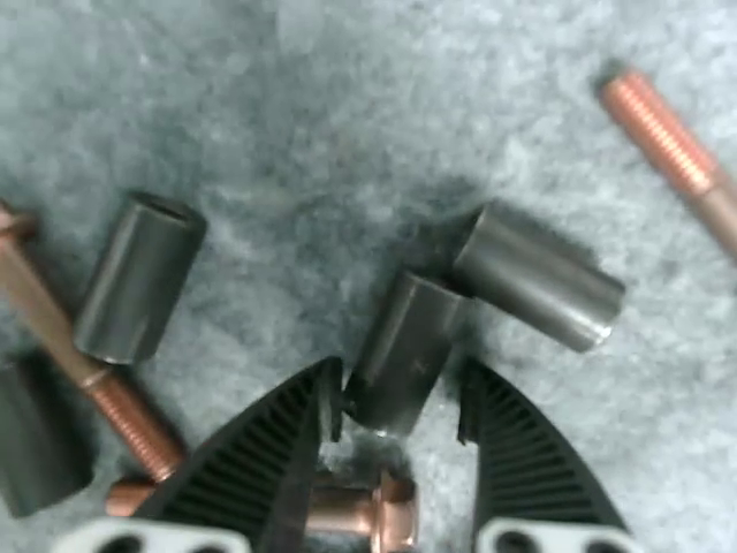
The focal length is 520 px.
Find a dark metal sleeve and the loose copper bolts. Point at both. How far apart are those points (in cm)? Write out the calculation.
Dark metal sleeve: at (405, 339), depth ≈ 10.5 cm
Loose copper bolts: at (121, 416), depth ≈ 11.8 cm
Gap across the image ≈ 6.6 cm
Depth gap = 11.8 - 10.5 = 1.3 cm
Distance = sqrt(gap across the image^2 + depth gap^2) = sqrt(6.6^2 + 1.3^2) = 6.7 cm
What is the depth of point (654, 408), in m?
0.117
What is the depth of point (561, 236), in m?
0.113
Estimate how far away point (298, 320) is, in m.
0.118
